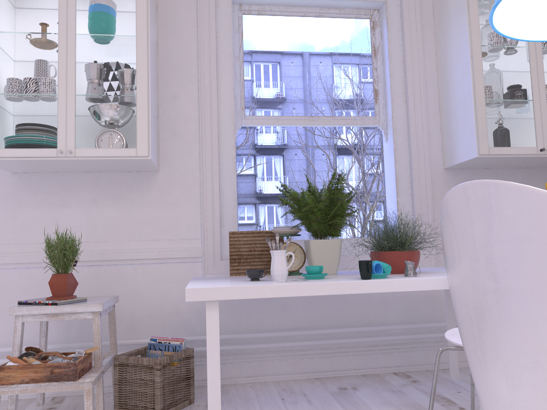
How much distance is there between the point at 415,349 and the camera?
114 inches

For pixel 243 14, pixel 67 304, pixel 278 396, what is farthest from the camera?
pixel 243 14

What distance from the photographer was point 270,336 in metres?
2.74

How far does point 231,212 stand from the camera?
2.88 m

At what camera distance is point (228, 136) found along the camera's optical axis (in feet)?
9.59

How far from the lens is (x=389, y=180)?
10.3 ft

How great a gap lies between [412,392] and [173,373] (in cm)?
121

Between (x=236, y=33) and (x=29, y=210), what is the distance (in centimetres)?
167

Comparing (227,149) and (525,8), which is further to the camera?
(227,149)

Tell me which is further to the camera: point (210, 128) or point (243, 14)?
point (243, 14)

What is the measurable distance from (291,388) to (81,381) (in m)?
1.11

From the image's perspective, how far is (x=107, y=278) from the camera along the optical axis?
271 cm

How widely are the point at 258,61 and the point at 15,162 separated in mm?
1578

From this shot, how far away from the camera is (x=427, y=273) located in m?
2.23

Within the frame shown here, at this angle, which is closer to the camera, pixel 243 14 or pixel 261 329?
pixel 261 329

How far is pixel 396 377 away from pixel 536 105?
1767 mm

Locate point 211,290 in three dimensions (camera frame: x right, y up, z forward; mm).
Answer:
(-235, -324, 1792)

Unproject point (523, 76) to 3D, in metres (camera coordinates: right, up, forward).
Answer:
(1.45, 0.75, 2.75)

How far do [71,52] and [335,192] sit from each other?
1.51 meters

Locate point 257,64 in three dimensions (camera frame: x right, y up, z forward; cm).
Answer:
(-10, 92, 311)

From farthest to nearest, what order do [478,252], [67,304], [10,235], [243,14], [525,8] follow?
1. [243,14]
2. [10,235]
3. [67,304]
4. [525,8]
5. [478,252]

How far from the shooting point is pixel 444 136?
3.04 meters

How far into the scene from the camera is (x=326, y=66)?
317 centimetres
